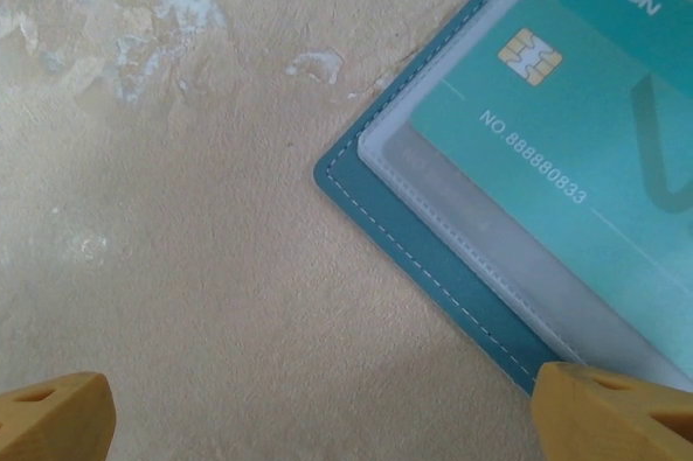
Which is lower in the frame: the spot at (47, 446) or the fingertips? the spot at (47, 446)
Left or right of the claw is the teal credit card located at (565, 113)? right
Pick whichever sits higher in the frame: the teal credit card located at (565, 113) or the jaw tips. the teal credit card located at (565, 113)
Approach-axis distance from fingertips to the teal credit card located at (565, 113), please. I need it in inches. 1.1
